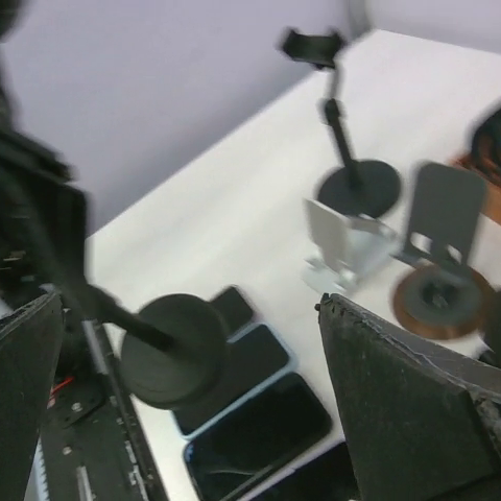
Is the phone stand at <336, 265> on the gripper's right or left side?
right
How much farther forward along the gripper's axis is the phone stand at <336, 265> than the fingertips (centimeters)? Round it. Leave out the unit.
23
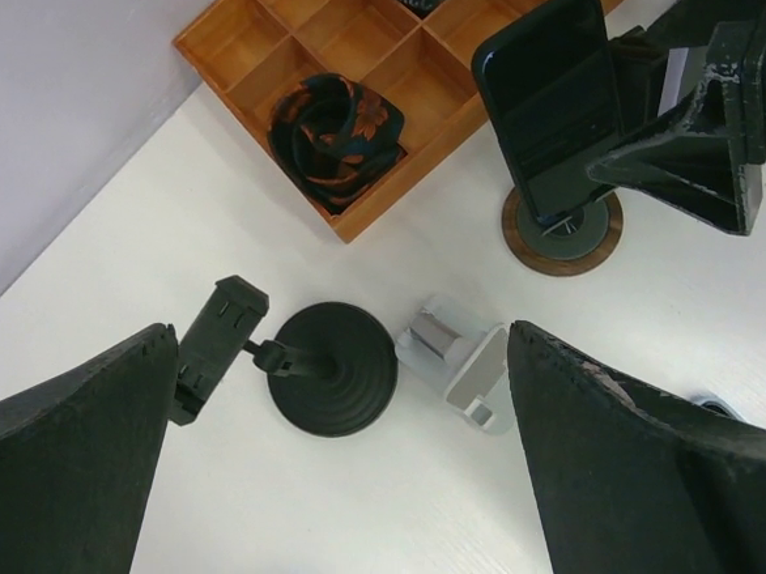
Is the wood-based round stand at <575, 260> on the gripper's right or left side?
right
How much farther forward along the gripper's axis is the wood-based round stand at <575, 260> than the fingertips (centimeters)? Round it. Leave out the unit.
20
